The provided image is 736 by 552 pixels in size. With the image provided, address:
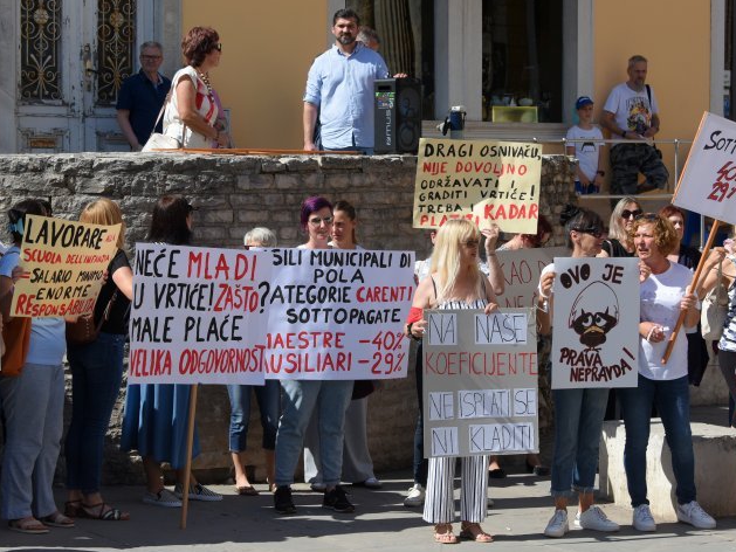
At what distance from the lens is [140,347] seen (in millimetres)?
8816

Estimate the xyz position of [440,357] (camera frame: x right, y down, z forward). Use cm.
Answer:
(41, 46, 895)

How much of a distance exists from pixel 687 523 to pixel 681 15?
8.45 metres

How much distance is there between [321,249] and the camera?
951 cm

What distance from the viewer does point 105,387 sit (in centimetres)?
929

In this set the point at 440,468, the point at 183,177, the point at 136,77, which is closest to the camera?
the point at 440,468

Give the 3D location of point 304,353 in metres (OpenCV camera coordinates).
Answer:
(-0.37, 0.46, 9.43)

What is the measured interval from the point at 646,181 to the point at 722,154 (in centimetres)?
617

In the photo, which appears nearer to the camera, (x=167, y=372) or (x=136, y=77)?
(x=167, y=372)

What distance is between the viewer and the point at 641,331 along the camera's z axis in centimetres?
936

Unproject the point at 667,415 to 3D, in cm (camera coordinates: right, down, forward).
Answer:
(175, 82, 935)

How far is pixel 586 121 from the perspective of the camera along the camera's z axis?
15851mm

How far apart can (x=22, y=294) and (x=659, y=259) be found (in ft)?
12.2

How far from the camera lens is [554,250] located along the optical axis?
10.8 m

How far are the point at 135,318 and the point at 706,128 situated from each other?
358 centimetres

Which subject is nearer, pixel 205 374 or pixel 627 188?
pixel 205 374

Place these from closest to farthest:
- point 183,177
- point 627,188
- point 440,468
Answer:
point 440,468, point 183,177, point 627,188

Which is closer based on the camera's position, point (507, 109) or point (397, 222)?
point (397, 222)

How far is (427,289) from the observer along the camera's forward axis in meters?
9.15

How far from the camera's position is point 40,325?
8826 millimetres

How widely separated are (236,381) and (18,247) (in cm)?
147

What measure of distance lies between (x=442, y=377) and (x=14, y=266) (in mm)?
2446

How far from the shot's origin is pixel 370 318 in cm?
956
